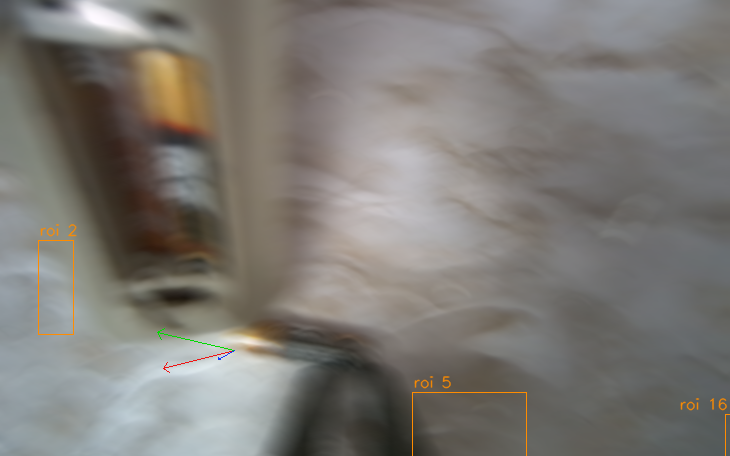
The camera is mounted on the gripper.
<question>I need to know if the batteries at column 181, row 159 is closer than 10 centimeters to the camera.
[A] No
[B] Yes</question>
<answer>B</answer>
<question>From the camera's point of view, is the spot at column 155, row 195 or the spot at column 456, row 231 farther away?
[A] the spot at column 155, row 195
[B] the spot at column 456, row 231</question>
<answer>B</answer>
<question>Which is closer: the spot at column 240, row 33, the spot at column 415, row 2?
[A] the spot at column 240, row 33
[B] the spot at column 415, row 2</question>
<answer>A</answer>
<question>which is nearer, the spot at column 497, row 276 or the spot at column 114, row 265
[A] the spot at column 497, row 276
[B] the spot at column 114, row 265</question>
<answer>B</answer>
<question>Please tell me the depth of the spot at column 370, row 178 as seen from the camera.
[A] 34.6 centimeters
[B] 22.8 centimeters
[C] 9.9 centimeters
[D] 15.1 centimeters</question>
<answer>C</answer>
